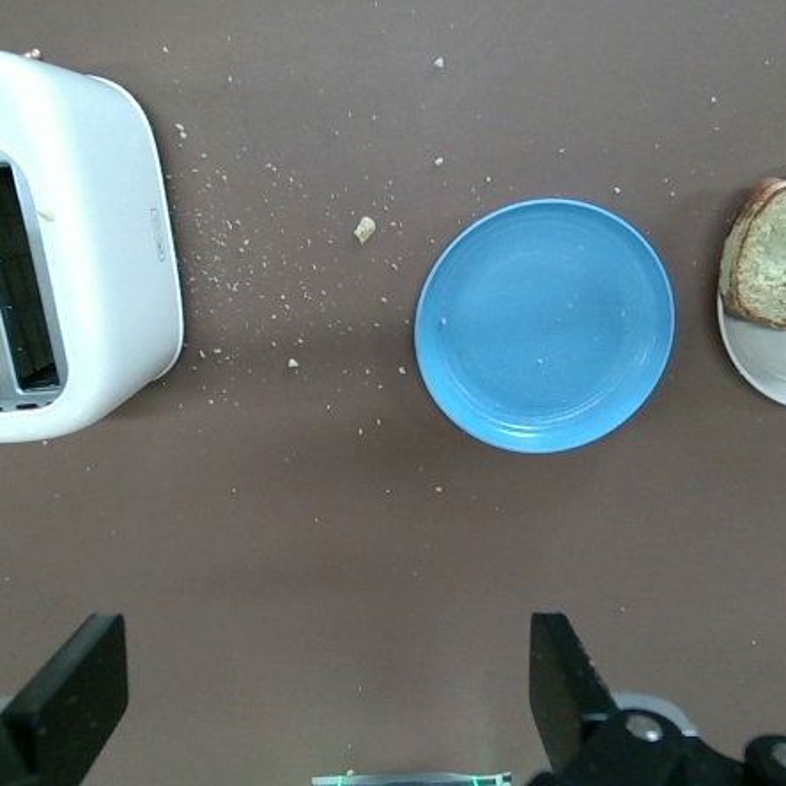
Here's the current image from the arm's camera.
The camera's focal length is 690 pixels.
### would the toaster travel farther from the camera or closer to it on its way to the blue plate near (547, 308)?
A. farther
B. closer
A. farther

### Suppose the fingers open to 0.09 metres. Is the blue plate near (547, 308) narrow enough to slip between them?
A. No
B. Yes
A. No

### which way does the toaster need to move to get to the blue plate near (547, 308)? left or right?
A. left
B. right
B. right

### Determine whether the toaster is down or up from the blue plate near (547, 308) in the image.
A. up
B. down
A. up

